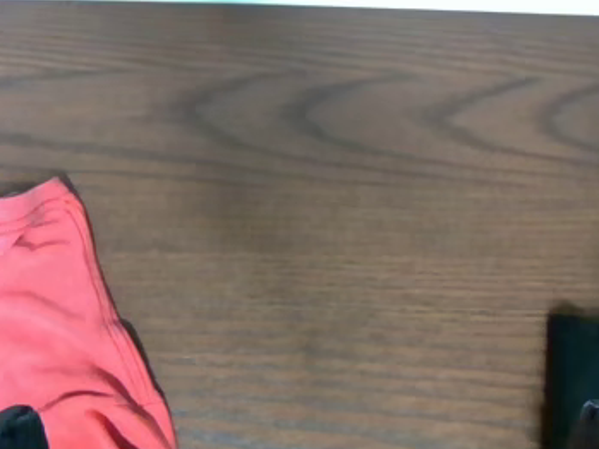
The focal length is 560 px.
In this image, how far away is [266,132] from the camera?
43.0 cm

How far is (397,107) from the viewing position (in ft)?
1.461

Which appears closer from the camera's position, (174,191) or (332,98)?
(174,191)

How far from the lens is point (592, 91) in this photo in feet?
1.523

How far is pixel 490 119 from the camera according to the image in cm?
44.8

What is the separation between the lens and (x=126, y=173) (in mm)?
411

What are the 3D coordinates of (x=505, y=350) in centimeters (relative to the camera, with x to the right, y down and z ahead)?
(14.6, 9.0, 39.1)

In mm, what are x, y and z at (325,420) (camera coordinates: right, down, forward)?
(17, 131, 368)

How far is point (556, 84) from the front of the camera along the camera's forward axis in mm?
463

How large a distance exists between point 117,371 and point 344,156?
8.74 inches

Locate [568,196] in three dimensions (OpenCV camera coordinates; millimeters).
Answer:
(211, -22, 433)

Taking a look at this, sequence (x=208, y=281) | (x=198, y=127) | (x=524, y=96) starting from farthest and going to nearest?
(x=524, y=96) → (x=198, y=127) → (x=208, y=281)

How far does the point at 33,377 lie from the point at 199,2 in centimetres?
31.3

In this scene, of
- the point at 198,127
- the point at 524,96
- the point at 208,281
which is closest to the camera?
the point at 208,281

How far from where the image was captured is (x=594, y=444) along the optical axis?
3.36 inches

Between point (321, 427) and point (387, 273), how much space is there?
0.381ft

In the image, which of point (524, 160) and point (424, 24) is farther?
point (424, 24)

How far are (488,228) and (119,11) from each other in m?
0.339

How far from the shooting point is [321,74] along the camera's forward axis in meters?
0.449

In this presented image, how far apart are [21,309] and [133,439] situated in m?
0.114

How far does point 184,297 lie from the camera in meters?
0.387

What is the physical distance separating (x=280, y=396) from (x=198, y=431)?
2.26 inches
